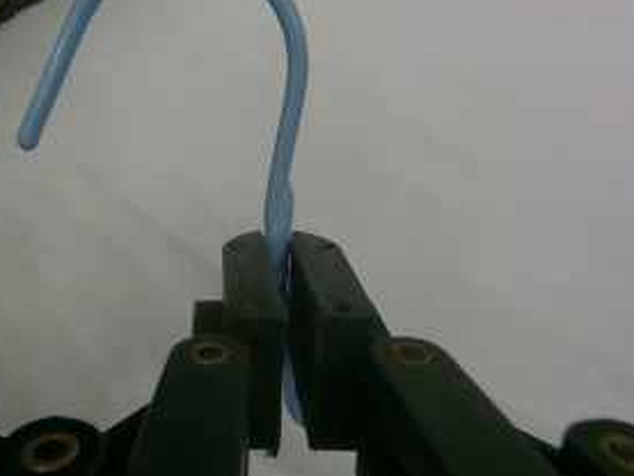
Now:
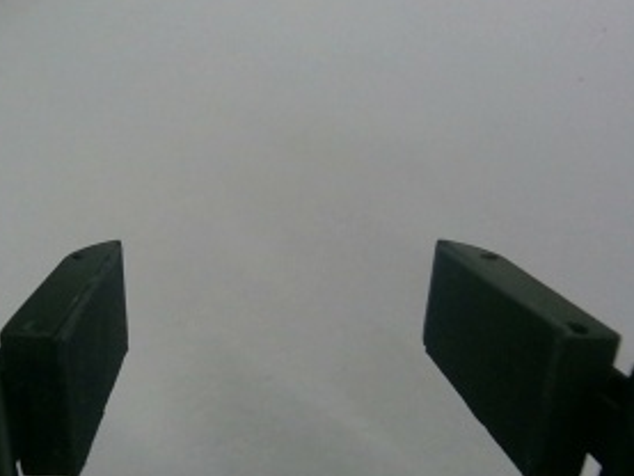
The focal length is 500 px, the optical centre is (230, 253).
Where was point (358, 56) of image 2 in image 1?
[573, 190]
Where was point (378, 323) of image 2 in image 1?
out of view
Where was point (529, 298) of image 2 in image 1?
on the gripper
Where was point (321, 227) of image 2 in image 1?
hidden
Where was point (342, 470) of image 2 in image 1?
out of view
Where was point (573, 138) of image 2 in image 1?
out of view
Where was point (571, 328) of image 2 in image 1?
on the gripper
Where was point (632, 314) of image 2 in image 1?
out of view
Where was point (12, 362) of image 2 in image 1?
on the gripper
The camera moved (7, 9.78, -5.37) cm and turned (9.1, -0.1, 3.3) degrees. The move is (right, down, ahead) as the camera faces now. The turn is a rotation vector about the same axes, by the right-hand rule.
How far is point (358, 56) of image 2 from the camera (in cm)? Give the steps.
Same point in image 1: (573, 190)
Lens distortion: small
Corrected for the turn = (573, 190) rotated by (-9.1, 0.1, -3.3) degrees = (569, 250)
Shift in x = 569 - 358 = 211 px
Pixels from centre = 569 - 230 = 339 px
Depth = (focal length · move right - pixels from centre · move ahead) / shift = (500 · 7 - 339 · (-5.37)) / 211 = (3500 - (-1820.43)) / 211 = 5320.43 / 211 = 25.2 cm
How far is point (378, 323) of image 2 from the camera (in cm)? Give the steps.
Same point in image 1: out of view, so can't triangulate
Estimated depth ≈ 18.0 cm
